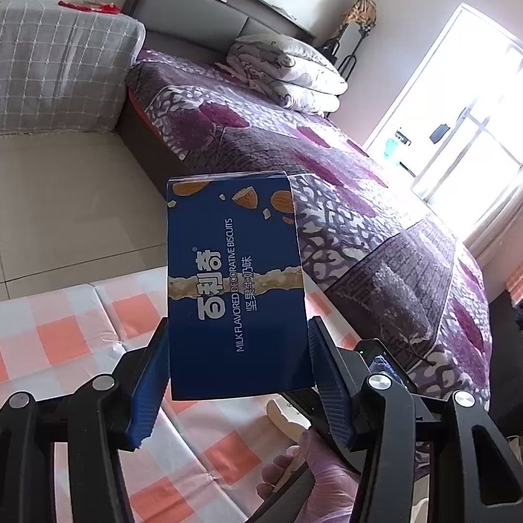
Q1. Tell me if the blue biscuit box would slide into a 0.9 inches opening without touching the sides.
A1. no

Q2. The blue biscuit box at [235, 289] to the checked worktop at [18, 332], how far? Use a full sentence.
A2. Going straight from the blue biscuit box to the checked worktop covers 12.8 inches.

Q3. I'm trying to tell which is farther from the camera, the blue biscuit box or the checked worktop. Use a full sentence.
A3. Between the blue biscuit box and the checked worktop, the more distant from the lens is the checked worktop.

